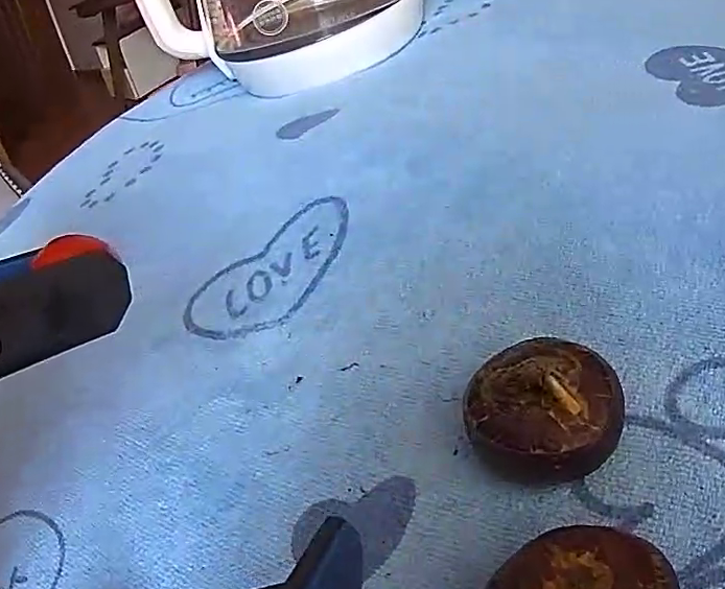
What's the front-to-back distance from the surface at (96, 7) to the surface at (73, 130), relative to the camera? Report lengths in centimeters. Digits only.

80.0

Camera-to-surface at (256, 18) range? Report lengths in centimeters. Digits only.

38.4

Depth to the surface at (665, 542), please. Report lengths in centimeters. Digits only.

13.0

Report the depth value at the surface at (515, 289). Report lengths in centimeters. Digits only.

20.9

